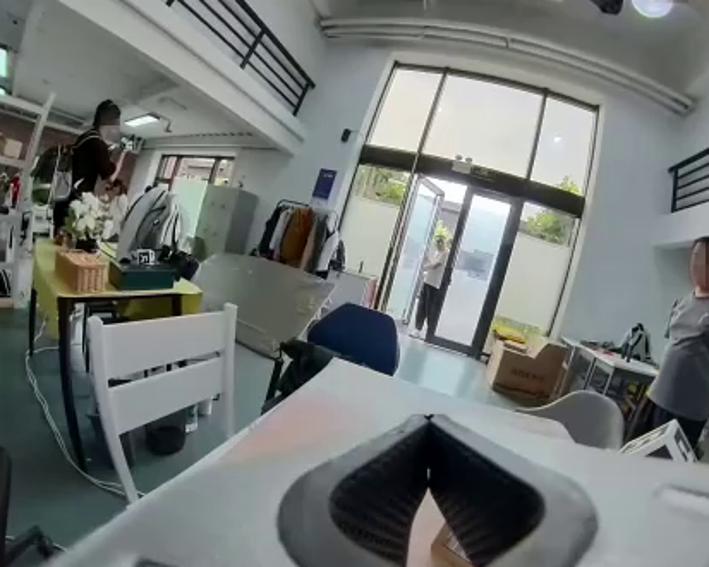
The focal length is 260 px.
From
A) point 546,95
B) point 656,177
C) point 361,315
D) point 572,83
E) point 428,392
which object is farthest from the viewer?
point 546,95

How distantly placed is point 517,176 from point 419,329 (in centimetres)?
275.4

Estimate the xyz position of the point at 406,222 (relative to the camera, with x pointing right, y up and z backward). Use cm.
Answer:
(74.2, 92.1, -377.5)

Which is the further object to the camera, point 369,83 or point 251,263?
point 369,83

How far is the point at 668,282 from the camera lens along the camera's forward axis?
195.9 centimetres

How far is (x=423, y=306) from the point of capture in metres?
3.77

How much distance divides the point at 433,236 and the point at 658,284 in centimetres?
351.6

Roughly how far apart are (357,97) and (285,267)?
2964mm

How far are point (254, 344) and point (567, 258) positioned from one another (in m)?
4.08

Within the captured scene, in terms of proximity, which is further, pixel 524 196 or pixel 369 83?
pixel 369 83

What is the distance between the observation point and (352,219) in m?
4.12

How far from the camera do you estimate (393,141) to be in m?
3.89

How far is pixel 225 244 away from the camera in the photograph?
163.01 inches

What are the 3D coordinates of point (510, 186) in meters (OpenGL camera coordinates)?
(2.160, 1.444, -3.125)

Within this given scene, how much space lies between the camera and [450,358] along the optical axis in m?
3.30

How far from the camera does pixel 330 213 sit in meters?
3.68

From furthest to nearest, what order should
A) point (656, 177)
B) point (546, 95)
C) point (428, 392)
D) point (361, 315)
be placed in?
point (546, 95) → point (656, 177) → point (361, 315) → point (428, 392)

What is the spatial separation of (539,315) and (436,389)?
2.04m

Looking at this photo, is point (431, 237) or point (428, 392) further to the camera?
point (431, 237)

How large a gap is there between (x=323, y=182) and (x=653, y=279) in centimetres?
515.2

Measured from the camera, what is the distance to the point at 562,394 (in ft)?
6.78

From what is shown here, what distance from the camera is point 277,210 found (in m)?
3.75

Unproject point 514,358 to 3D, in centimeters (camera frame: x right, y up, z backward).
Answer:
(167.0, -81.9, -234.2)
